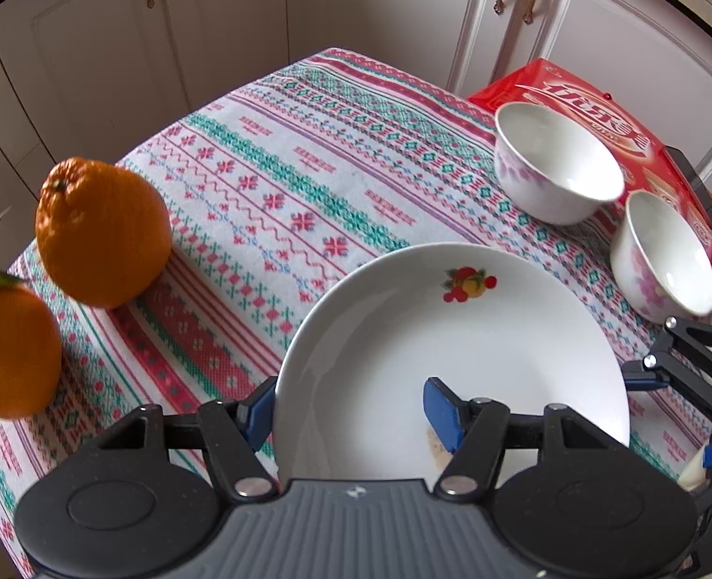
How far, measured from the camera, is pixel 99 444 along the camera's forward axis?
0.210ft

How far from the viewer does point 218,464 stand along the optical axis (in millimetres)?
65

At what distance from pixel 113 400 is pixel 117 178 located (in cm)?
12.0

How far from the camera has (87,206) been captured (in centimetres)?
12.3

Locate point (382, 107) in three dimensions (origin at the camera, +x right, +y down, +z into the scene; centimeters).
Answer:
(2.4, -16.8, 29.1)

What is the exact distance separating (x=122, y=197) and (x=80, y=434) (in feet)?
0.447

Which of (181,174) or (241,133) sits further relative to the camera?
(241,133)

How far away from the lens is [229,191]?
23.0 cm

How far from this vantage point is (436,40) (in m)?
0.632

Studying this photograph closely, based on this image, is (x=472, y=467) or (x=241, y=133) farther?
(x=241, y=133)

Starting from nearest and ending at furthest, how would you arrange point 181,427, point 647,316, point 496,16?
point 181,427 → point 647,316 → point 496,16

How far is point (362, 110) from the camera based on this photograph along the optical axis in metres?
0.288

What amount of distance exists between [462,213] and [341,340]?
138mm

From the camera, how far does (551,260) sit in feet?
0.718

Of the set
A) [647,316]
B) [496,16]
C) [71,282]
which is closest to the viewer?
[71,282]

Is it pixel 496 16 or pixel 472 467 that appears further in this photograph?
pixel 496 16

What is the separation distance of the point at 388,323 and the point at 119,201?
145 mm

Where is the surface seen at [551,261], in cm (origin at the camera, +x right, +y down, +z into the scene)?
(13.7, -2.1, 21.8)

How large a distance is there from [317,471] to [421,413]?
5.4 cm

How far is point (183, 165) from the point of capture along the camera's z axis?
24.0 centimetres

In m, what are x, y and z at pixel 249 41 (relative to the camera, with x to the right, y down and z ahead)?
(-0.299, -0.700, 0.767)

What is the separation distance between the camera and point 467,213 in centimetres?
23.3

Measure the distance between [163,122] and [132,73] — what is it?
0.181 m
